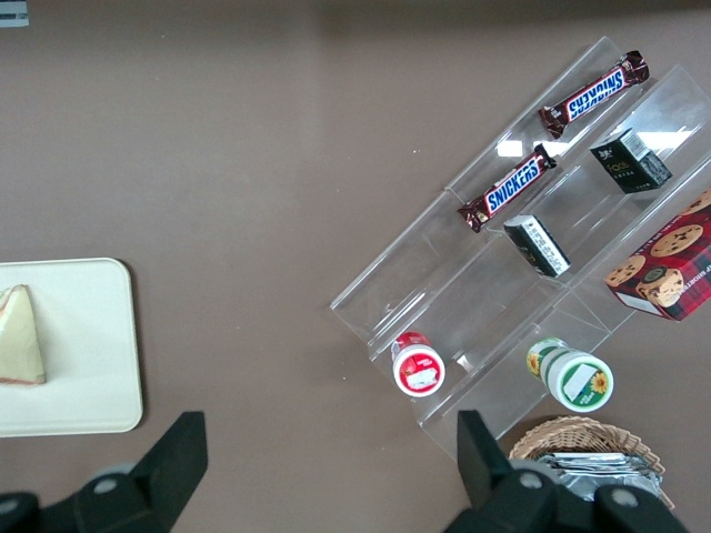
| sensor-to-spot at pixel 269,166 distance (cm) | 59.7 |
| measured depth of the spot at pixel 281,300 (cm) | 61.2 |
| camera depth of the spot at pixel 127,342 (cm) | 61.7 |
